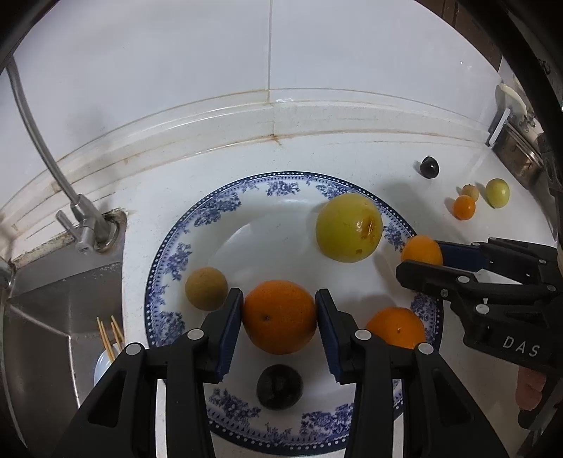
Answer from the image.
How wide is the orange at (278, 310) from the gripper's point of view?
1.5 inches
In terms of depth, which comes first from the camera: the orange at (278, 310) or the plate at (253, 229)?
The orange
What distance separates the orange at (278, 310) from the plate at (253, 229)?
3.3 inches
